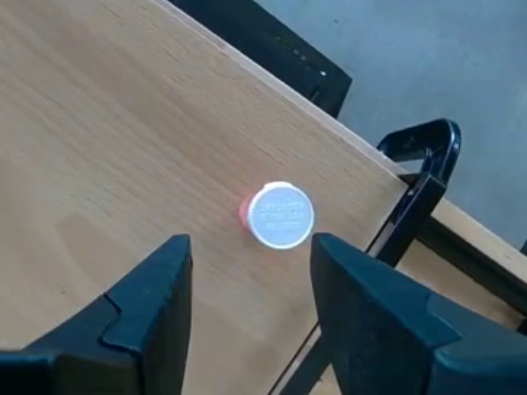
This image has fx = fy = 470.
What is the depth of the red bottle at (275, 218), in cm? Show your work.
Real span ~ 2.6 cm
Endpoints: (256, 238), (302, 192)
Span in the image = sqrt((302 - 256)**2 + (238 - 192)**2) = 65 px
Distance = focal length * real span / span in the image = 470 * 2.6 / 65 = 18.8 cm
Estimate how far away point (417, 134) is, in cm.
42.9
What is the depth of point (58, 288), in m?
0.24
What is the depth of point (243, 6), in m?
0.78
